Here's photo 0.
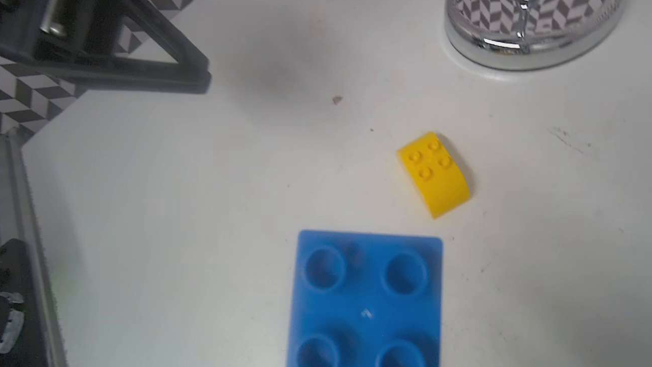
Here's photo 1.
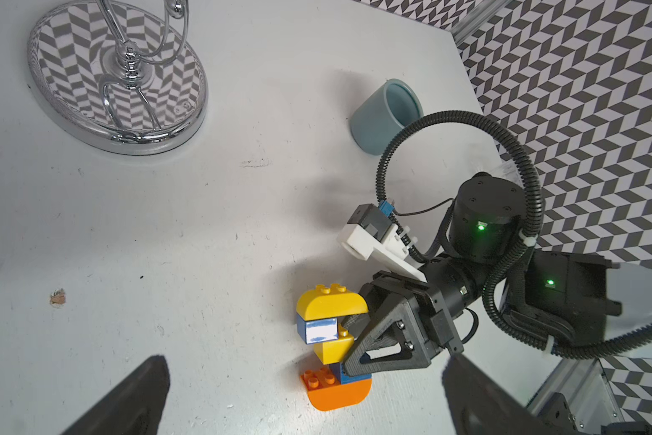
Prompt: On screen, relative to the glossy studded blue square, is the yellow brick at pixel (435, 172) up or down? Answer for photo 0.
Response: Up.

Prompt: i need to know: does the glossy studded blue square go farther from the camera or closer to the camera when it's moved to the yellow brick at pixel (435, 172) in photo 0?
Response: Farther.

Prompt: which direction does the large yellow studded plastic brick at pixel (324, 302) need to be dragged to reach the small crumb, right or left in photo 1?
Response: Left.

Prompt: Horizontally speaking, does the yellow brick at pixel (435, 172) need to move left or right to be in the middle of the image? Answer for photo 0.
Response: Left.

